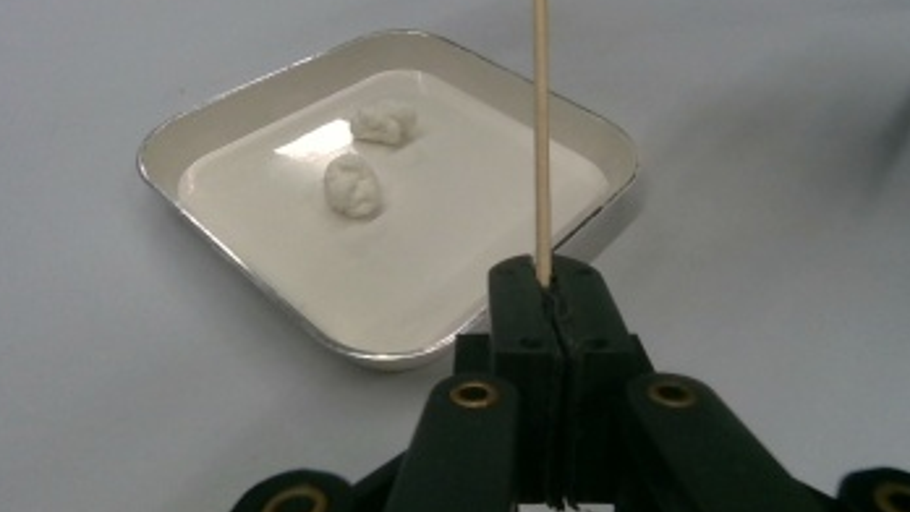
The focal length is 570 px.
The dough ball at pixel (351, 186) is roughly 0.8 inches across.
